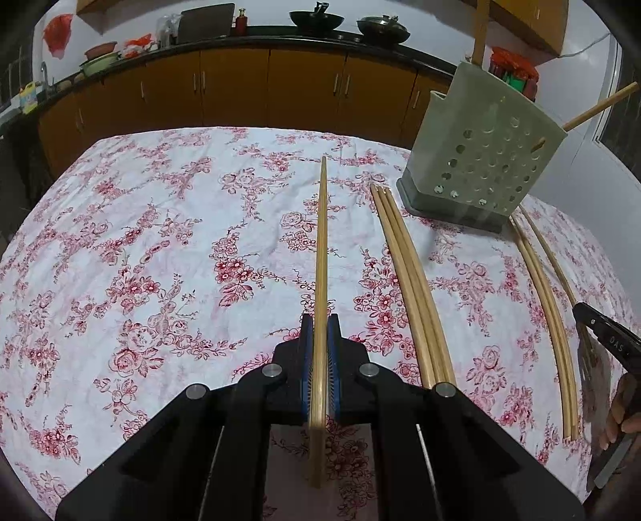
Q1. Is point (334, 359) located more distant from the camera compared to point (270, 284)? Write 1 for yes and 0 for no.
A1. 0

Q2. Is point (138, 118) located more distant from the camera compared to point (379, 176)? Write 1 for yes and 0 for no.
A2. 1

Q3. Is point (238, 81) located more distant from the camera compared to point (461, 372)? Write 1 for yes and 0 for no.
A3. 1

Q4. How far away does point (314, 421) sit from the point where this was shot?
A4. approx. 0.091 m

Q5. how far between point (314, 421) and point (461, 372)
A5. approx. 0.094 m

